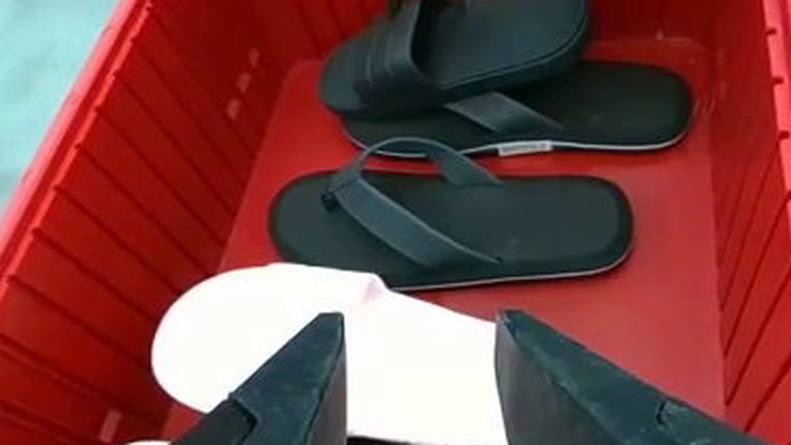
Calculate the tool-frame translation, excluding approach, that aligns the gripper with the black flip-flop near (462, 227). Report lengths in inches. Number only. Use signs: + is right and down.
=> 3, 5
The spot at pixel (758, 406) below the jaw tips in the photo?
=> yes
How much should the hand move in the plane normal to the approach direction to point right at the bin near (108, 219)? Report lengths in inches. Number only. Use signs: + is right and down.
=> -7, 4
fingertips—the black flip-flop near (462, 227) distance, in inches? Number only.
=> 17
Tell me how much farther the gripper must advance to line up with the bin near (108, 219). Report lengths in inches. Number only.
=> 14
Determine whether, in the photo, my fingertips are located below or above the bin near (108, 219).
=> below
